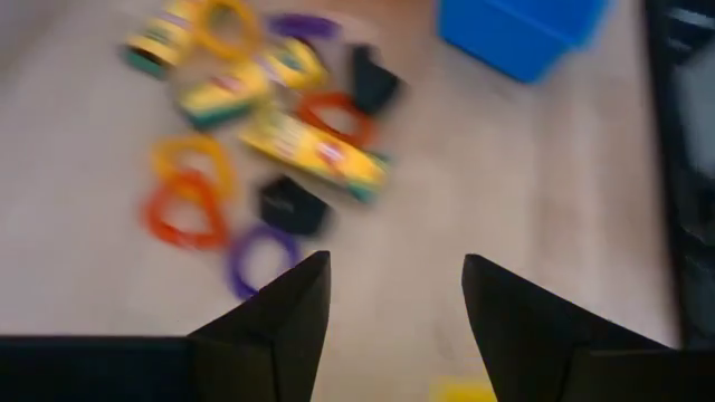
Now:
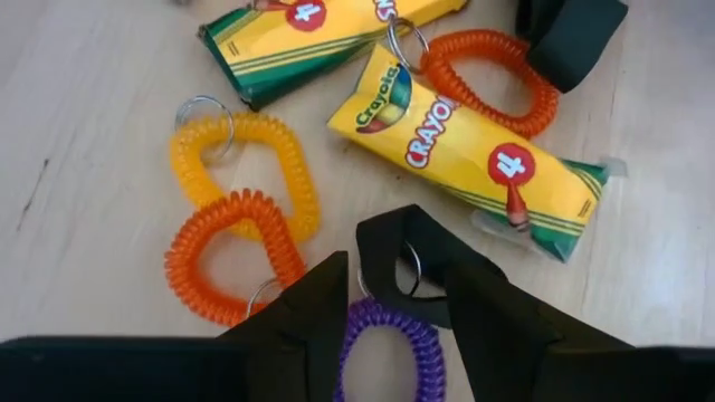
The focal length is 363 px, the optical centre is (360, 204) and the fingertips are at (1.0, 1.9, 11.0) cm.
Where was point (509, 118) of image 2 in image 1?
[344, 135]
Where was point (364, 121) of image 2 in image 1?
[258, 135]
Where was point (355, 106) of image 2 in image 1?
[255, 129]
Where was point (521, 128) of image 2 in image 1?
[351, 139]
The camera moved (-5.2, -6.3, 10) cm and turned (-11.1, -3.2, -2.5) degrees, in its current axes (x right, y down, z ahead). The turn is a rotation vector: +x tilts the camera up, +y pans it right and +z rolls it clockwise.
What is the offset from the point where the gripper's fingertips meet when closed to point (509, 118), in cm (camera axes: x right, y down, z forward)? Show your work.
Match in image 1: (344, 135)
Lens distortion: small
Corrected for the turn = (344, 135) rotated by (11.1, 3.2, 2.5) degrees = (369, 58)
Parallax in x = 369 - 509 = -140 px
Pixels from centre = 369 - 360 = 9 px
Depth = (focal length * move right - pixels from centre * move ahead) / parallax = (363 * (-5.2) - 9 * 10) / (-140) = (-1887.6 - 90) / (-140) = -1977.6 / (-140) = 14.1 cm
Right of the camera = (x - centre x) * depth / focal length = (509 - 360) * 14.1 / 363 = 5.8 cm
Down from the camera = (y - centre y) * depth / focal length = (118 - 204) * 14.1 / 363 = -3.3 cm
From the fingertips = (right, down, depth) - fingertips = (5.8, -3.3, 14.1) - (1.0, 1.9, 11.0) = (4.8, -5.2, 3.1) cm
Would the fingertips close on that exact spot? no
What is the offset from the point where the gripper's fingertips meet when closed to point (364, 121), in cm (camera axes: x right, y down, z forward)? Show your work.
Match in image 1: (258, 135)
Lens distortion: small
Corrected for the turn = (258, 135) rotated by (11.1, 3.2, 2.5) degrees = (279, 56)
Parallax in x = 279 - 364 = -85 px
Pixels from centre = 279 - 360 = -81 px
Depth = (focal length * move right - pixels from centre * move ahead) / parallax = (363 * (-5.2) - (-81) * 10) / (-85) = (-1887.6 - (-810)) / (-85) = -1077.6 / (-85) = 12.7 cm
Right of the camera = (x - centre x) * depth / focal length = (364 - 360) * 12.7 / 363 = 0.1 cm
Down from the camera = (y - centre y) * depth / focal length = (121 - 204) * 12.7 / 363 = -2.9 cm
From the fingertips = (right, down, depth) - fingertips = (0.1, -2.9, 12.7) - (1.0, 1.9, 11.0) = (-0.9, -4.8, 1.7) cm
Would the fingertips close on that exact spot? no
